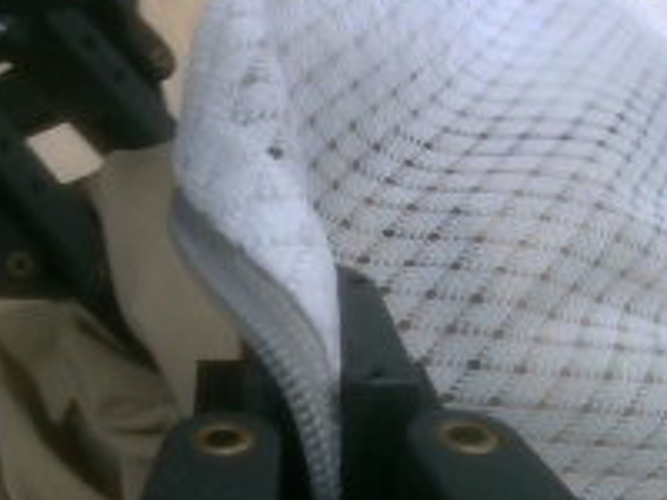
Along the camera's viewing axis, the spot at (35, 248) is 15.2 centimetres out.
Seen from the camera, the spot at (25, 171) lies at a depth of 14.6 centimetres.
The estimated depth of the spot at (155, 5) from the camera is 28.4 centimetres.
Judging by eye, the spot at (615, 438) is 17.3 centimetres from the camera.
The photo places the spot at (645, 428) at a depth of 17.4 centimetres.
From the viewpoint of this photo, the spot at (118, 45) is 17.2 centimetres away.
